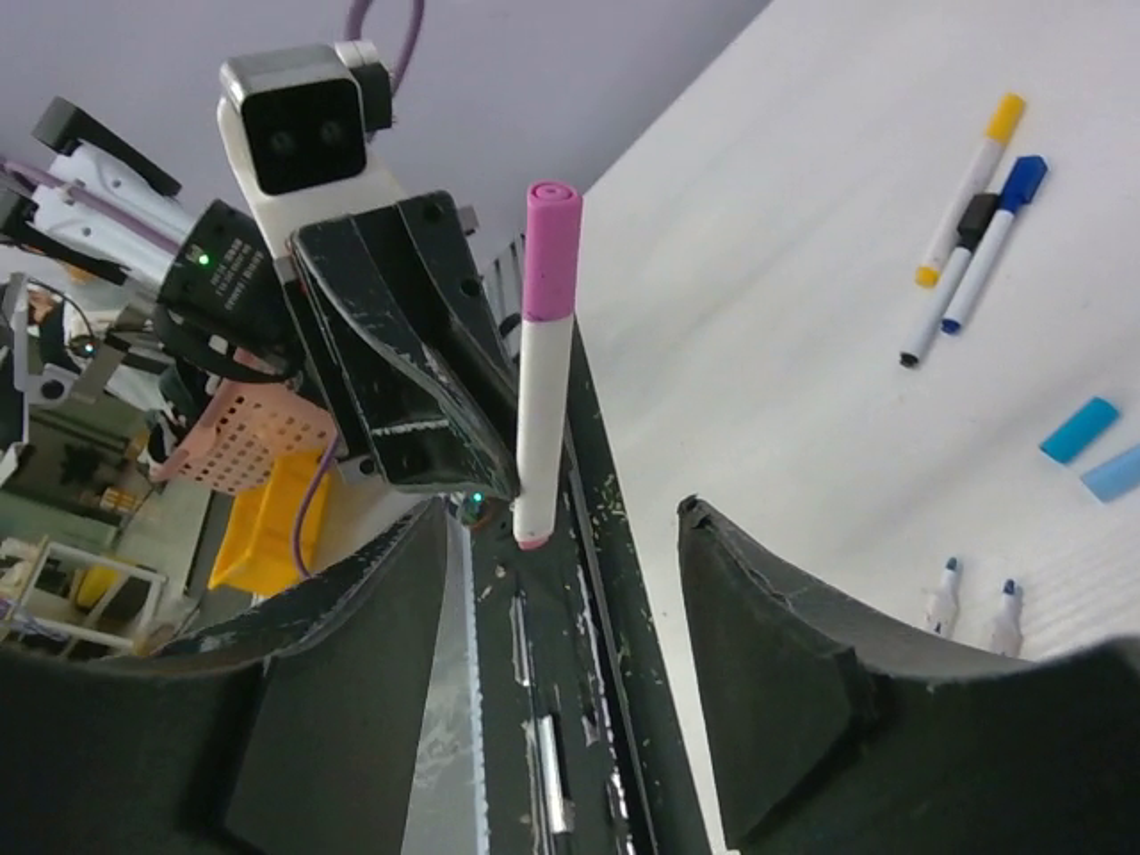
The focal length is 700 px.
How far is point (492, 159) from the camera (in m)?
0.759
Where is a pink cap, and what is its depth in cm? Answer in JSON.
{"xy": [553, 203], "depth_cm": 14.1}
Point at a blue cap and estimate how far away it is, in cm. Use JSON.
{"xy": [1026, 173], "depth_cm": 36.3}
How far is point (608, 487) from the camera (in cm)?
52.3
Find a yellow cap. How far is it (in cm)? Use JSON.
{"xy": [1003, 123], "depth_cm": 39.1}
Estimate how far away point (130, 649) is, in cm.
409.2
